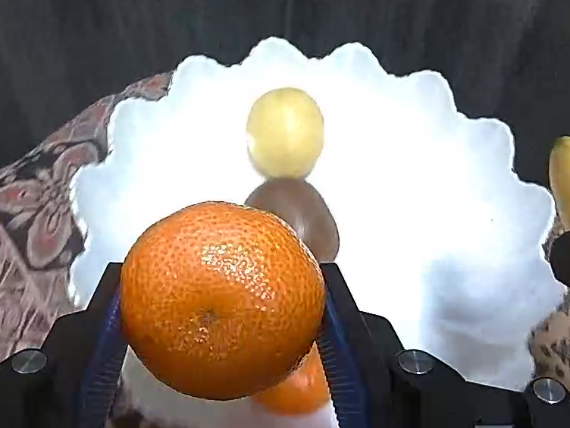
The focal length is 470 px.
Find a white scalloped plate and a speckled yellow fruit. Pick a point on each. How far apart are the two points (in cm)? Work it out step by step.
White scalloped plate: at (443, 234), depth ≈ 28.7 cm
Speckled yellow fruit: at (283, 121), depth ≈ 30.1 cm
Offset in the image plane ≈ 13.3 cm
Depth offset = 30.1 − 28.7 = 1.4 cm
Straight-line distance = √(offset in the image plane² + depth offset²) = √(13.3² + 1.4²) = 13.4 cm
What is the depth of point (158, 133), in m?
0.302
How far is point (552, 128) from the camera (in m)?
0.332
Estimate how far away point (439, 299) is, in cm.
26.0
